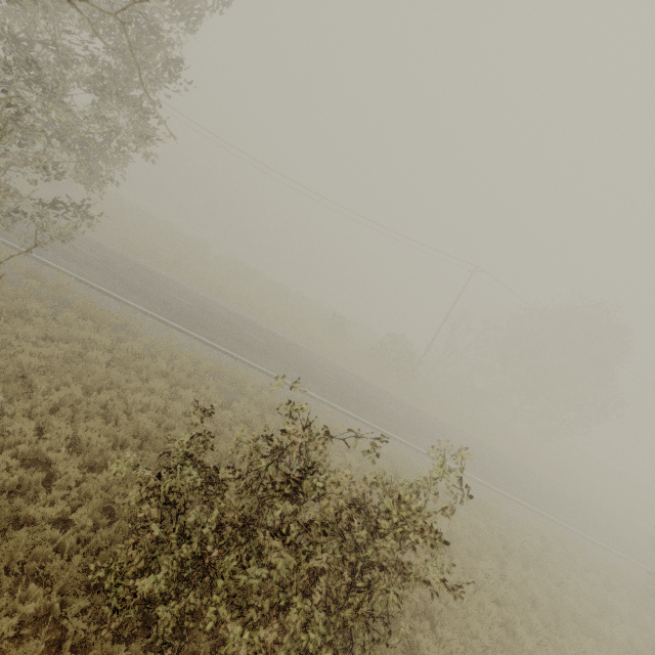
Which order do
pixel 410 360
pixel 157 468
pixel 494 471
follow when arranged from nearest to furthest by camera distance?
pixel 157 468 < pixel 494 471 < pixel 410 360

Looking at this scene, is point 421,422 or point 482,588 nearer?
point 482,588

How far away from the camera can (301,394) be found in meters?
16.7

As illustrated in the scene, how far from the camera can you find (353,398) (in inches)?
756

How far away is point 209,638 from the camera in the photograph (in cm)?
571

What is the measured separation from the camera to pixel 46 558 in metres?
5.63

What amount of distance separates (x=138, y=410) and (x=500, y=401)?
33.3 metres

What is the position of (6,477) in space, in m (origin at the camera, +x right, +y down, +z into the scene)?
(-6.16, 2.88, 6.29)

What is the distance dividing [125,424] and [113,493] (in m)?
2.37

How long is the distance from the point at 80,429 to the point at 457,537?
498 inches

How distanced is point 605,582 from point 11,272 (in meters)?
28.3

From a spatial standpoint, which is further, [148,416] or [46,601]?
[148,416]

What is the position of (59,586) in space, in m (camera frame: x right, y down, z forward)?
(-4.33, 4.20, 5.30)

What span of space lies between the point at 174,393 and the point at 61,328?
4279 millimetres

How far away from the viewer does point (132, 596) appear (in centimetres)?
459

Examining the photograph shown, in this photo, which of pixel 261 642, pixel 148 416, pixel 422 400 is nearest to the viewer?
pixel 261 642

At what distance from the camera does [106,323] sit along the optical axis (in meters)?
13.1

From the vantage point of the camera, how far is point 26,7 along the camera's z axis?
709 centimetres

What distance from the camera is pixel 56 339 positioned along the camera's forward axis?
36.5 feet

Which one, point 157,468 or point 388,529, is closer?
point 388,529

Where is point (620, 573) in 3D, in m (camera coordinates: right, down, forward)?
(13.51, 11.34, 15.09)

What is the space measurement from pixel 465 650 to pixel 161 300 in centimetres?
1861
